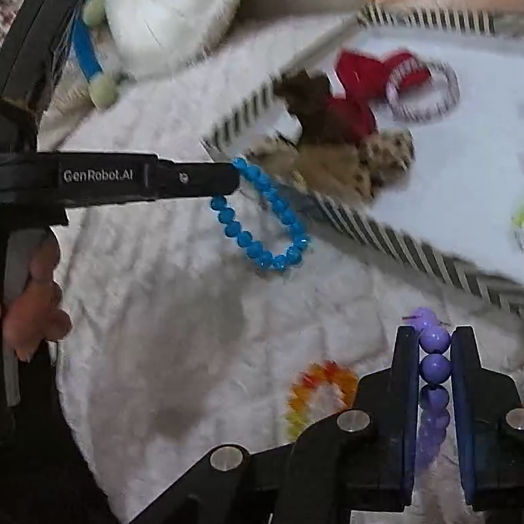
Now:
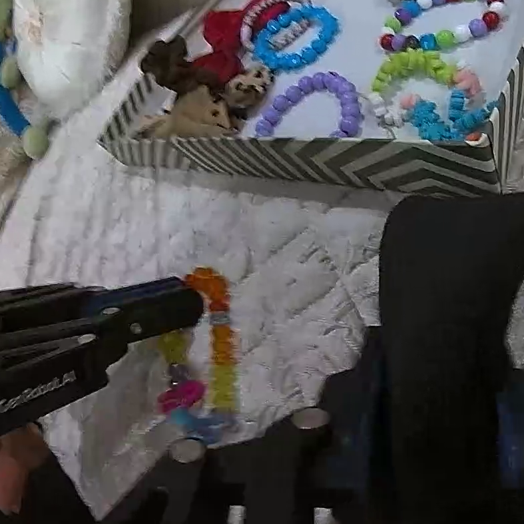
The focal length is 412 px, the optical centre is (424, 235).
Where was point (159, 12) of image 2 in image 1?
[263, 6]
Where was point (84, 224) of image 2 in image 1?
[163, 217]
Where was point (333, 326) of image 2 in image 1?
hidden
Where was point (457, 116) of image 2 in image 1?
out of view
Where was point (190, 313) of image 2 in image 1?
moved
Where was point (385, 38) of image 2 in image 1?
out of view
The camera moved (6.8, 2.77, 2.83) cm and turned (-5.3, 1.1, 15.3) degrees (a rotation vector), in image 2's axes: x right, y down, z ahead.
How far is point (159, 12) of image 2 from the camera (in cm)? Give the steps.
Match in image 1: (263, 6)
Lens distortion: too large to triangulate
Depth ≈ 53.1 cm
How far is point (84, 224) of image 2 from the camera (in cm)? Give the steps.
Match in image 1: (163, 217)
Lens distortion: too large to triangulate
Depth ≈ 27.1 cm
